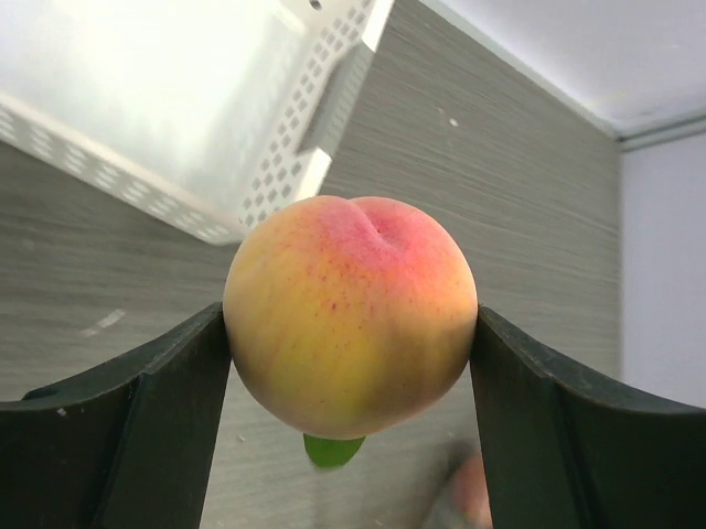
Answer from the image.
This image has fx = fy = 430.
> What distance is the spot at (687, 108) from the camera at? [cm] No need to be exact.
63cm
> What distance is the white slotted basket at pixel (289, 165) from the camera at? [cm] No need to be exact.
25cm
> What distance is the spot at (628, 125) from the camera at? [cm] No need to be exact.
69cm
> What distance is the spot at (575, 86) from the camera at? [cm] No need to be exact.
59cm
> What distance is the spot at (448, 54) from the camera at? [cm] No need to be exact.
44cm
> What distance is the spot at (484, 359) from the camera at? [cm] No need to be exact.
13cm
